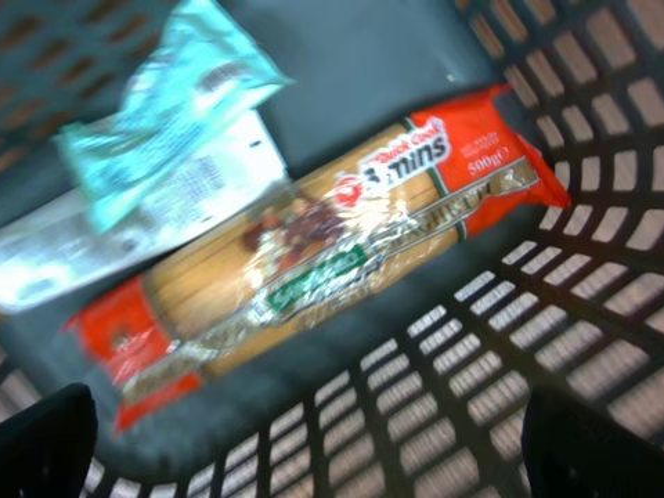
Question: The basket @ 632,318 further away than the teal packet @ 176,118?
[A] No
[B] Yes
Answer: A

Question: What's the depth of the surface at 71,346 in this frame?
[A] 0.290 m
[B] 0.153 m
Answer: A

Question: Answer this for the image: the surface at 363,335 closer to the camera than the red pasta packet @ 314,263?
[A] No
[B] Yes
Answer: A

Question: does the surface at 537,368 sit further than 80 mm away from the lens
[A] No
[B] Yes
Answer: B

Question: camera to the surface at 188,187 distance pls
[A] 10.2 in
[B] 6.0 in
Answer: A

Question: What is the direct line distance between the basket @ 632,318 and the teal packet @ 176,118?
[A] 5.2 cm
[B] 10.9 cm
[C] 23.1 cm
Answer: C

